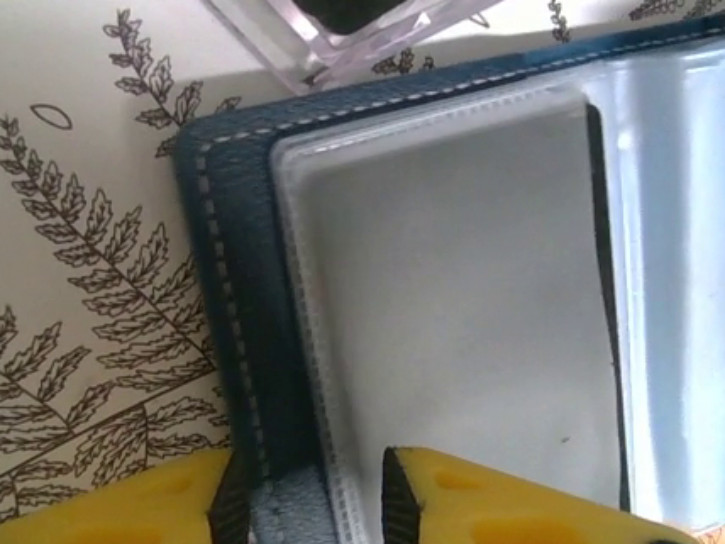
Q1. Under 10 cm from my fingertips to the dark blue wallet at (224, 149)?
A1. Yes

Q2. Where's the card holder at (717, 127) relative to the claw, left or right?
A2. Right

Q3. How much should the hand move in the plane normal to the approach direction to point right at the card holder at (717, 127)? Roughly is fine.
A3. Right 7 cm / up 4 cm

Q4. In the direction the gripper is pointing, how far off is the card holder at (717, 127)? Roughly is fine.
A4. 4 cm

